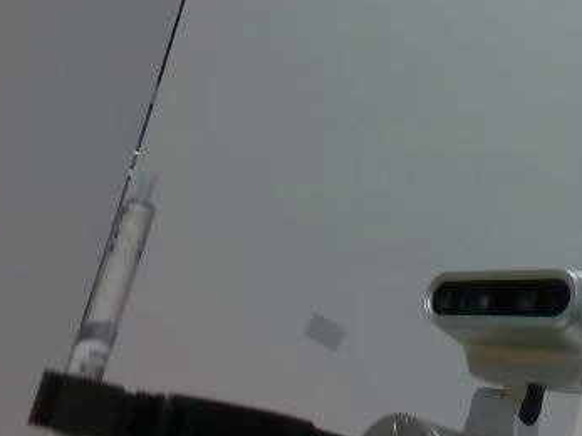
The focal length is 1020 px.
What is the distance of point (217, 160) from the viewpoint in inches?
33.19

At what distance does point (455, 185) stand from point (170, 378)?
273 mm

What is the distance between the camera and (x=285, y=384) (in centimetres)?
80.6

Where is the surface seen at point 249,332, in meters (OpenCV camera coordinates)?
(-0.033, 0.091, 0.817)

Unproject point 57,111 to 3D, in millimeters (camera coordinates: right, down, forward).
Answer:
(-165, -76, 730)

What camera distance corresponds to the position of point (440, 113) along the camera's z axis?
31.85 inches

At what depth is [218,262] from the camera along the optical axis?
83.1cm

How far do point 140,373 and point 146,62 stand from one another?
0.823ft

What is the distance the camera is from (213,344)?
0.822m

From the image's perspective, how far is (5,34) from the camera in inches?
25.58

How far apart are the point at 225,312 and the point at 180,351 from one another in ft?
0.155

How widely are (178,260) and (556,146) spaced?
31.5 cm

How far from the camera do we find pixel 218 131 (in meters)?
0.846

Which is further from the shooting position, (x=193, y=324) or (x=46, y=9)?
(x=193, y=324)

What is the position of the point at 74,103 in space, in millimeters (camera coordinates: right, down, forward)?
(-157, -84, 748)

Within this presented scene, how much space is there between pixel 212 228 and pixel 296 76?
14.3 centimetres

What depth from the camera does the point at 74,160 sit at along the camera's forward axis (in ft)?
2.520

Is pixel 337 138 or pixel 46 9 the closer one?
pixel 46 9

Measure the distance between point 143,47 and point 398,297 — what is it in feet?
0.938

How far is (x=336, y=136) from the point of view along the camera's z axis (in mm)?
825
